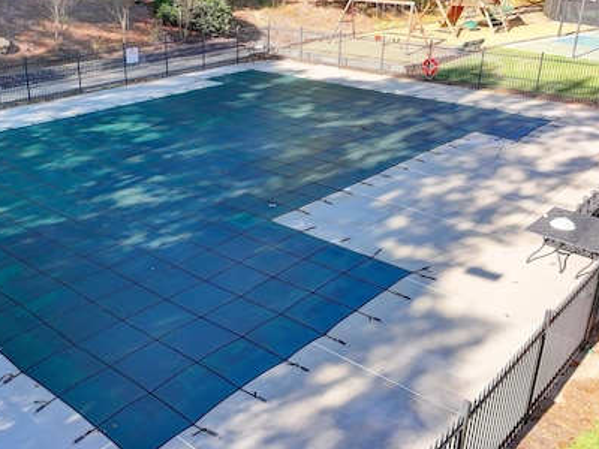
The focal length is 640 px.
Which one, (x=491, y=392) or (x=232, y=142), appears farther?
(x=232, y=142)

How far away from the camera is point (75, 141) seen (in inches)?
710

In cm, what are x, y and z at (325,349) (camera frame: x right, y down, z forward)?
(37, 182, 941)

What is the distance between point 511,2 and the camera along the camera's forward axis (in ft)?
157

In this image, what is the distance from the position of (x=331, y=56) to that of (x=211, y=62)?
5516 mm

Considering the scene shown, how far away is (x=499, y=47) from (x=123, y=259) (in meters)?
26.5

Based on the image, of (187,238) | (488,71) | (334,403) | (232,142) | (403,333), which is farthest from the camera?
(488,71)

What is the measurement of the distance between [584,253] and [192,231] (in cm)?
732

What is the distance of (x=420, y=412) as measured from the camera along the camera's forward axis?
8309 millimetres

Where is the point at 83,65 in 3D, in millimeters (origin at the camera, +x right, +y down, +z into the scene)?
(-9033, -6673, 26085)

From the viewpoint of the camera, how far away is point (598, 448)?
7985 millimetres

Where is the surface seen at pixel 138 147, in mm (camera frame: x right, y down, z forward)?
(-4506, -2161, 17628)

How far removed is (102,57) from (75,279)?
19347 mm

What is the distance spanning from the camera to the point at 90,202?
14.0 meters

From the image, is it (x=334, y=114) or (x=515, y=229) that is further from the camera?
(x=334, y=114)

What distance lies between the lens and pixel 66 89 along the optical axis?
23.5m

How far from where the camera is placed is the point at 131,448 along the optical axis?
7376mm

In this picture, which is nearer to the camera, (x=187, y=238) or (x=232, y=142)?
(x=187, y=238)

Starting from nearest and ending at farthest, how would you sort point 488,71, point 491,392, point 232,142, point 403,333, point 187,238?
point 491,392
point 403,333
point 187,238
point 232,142
point 488,71

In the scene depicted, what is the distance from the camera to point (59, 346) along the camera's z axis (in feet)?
30.0

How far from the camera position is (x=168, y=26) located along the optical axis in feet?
114

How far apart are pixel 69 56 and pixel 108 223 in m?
18.5

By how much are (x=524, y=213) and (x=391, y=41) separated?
69.5ft
